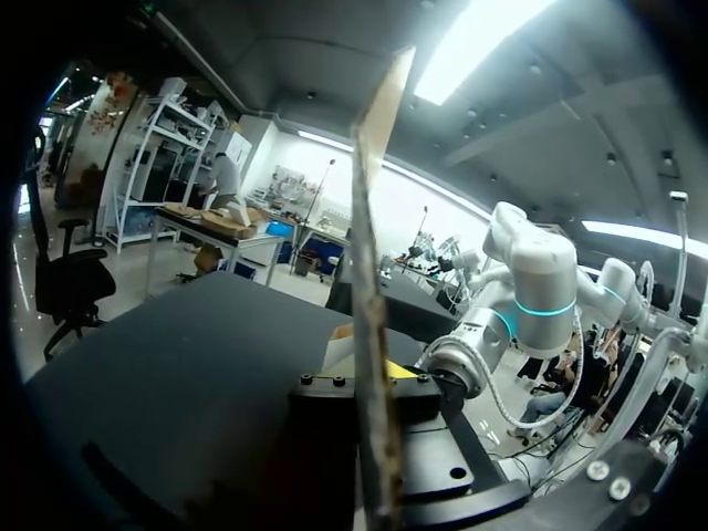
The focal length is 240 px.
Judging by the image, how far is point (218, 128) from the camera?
8.361ft

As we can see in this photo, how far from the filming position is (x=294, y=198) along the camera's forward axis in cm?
438.5

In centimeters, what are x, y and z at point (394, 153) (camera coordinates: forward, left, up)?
(406.2, -59.1, 233.7)

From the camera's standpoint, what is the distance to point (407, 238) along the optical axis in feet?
15.674

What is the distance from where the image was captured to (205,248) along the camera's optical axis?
5.474 feet

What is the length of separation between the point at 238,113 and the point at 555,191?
6274 mm

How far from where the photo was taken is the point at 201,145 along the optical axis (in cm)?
222.4

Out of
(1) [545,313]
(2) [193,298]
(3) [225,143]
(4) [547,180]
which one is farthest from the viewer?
(4) [547,180]

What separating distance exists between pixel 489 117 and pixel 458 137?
950 millimetres

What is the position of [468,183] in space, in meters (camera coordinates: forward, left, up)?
(4.376, -2.249, 1.946)

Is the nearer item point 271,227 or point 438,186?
point 271,227

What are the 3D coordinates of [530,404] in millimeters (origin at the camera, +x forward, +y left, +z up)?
(1360, -1416, -1115)

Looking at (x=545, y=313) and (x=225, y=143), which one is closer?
(x=545, y=313)

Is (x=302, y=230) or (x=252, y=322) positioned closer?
(x=252, y=322)

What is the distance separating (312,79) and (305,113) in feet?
2.864

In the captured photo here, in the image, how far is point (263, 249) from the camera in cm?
345.3

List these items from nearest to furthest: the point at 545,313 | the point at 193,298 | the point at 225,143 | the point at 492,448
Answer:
the point at 545,313
the point at 193,298
the point at 492,448
the point at 225,143

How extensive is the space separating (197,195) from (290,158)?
86.92 inches

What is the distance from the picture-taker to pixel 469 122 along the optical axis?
2662mm

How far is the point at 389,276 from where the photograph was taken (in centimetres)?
190.1

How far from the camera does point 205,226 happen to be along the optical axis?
1.121 metres

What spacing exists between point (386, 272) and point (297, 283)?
1.718 m

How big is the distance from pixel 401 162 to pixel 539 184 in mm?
2784
